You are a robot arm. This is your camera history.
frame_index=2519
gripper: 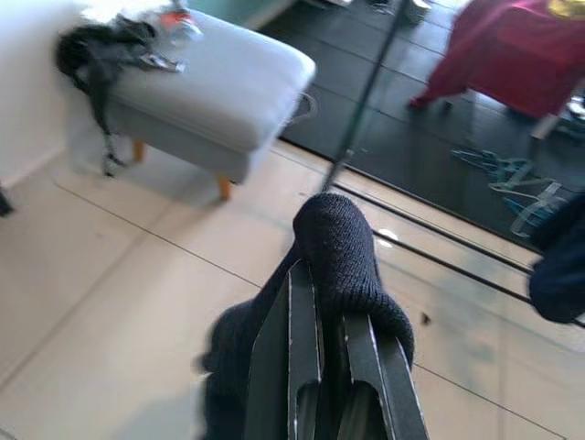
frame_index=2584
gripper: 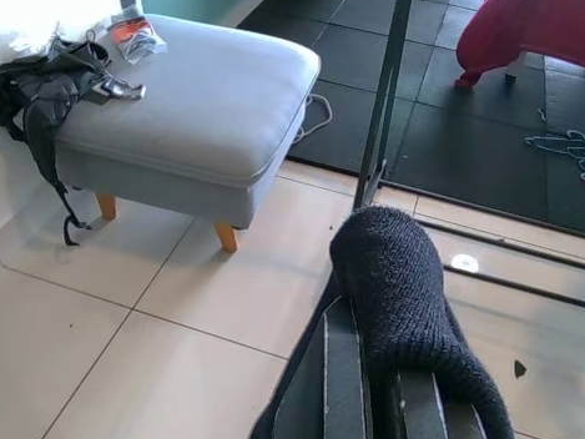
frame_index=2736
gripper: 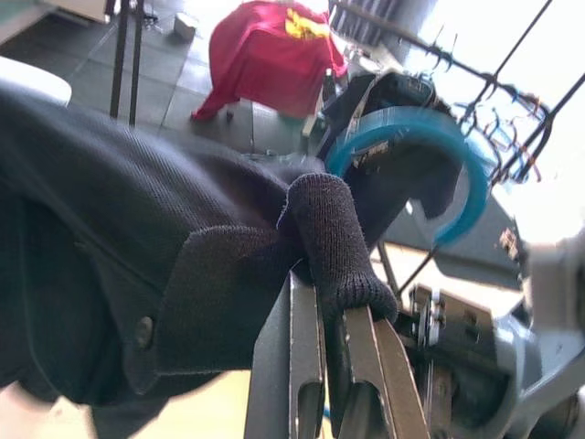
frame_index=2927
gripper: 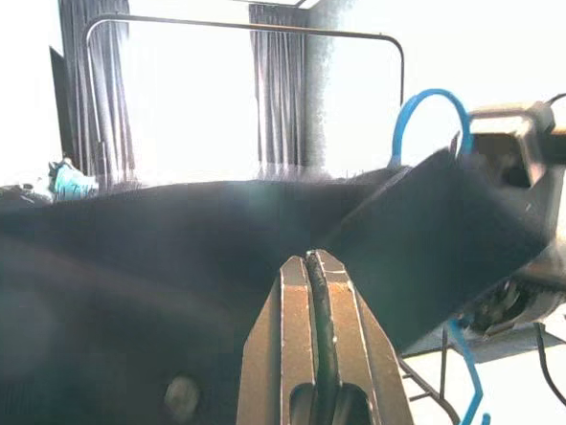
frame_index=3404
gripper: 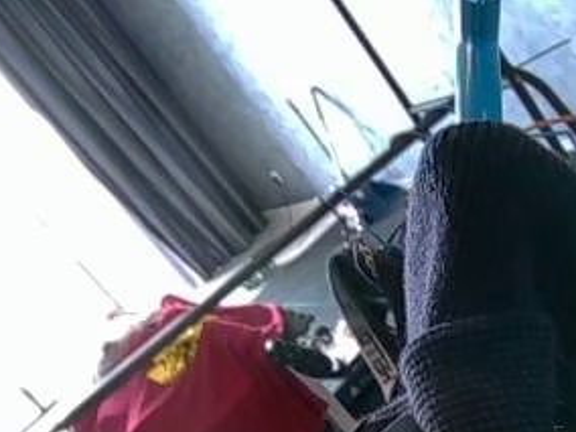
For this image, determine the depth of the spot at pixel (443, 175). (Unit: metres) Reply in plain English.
The camera is 0.101 metres from the spot at pixel (443, 175).
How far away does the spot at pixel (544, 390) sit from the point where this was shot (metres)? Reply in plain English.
The depth is 0.085 metres.
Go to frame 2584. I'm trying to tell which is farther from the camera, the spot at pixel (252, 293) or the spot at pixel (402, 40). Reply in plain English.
Looks like the spot at pixel (252, 293).
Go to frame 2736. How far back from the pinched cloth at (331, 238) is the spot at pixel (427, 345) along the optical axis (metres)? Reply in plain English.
0.063 metres, approximately.
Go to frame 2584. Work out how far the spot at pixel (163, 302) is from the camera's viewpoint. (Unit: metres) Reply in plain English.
1.107 metres, roughly.
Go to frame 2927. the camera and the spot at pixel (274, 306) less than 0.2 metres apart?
yes
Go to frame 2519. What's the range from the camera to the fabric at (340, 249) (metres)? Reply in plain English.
Roughly 0.087 metres.
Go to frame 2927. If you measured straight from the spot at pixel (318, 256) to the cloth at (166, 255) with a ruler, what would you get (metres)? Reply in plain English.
0.048 metres or so.
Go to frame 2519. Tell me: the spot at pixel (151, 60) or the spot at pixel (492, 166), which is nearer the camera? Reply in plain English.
The spot at pixel (151, 60) is the nearer one.
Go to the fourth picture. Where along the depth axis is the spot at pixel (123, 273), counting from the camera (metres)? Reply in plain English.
Estimated at 0.111 metres.
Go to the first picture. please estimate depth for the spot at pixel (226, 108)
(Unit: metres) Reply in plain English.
About 0.925 metres from the camera.
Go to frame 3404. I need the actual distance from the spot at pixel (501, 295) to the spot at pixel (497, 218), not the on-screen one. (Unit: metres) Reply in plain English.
My estimate is 0.010 metres.
